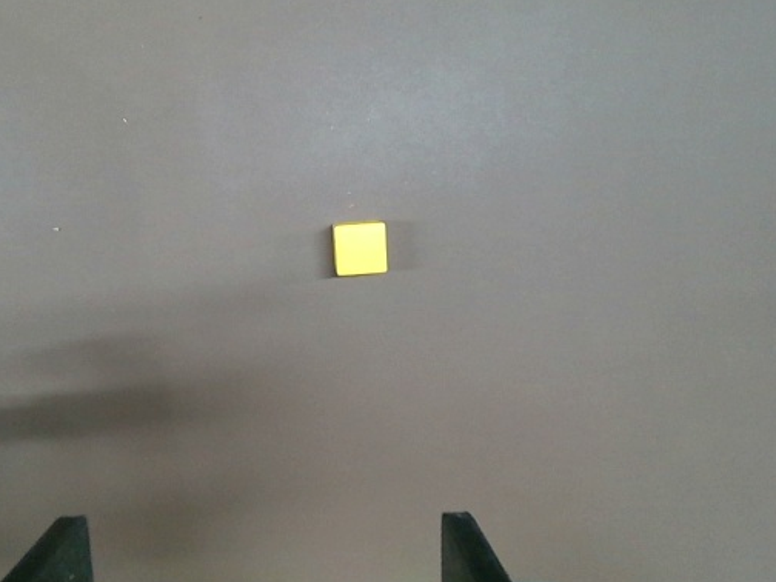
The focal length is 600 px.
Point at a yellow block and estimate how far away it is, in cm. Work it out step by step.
Location: (357, 242)
Edge pixels: (358, 221), (361, 274)
Size in the image = √((361 - 358)² + (274 - 221)²) = 53 px
True size ≈ 5.2 cm
Depth = focal length · true size / size in the image = 600 · 5.2 / 53 = 58.9 cm
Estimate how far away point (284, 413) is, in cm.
67.9
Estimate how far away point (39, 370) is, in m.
0.673
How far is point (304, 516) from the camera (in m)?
0.703
